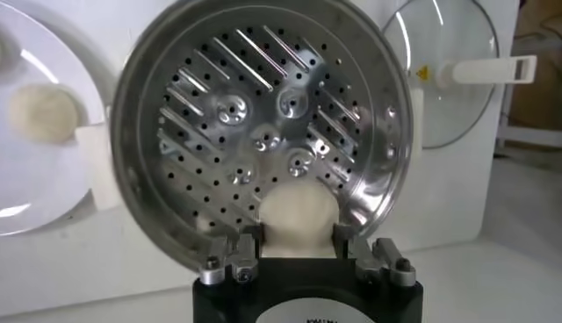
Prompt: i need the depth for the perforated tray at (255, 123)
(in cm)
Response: 33.9cm.

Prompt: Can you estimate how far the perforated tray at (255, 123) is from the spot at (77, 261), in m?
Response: 0.377m.

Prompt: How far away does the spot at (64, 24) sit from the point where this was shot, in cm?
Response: 39.3cm.

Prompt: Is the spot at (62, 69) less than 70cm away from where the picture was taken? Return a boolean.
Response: True

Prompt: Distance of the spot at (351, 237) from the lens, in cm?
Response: 21.0cm.

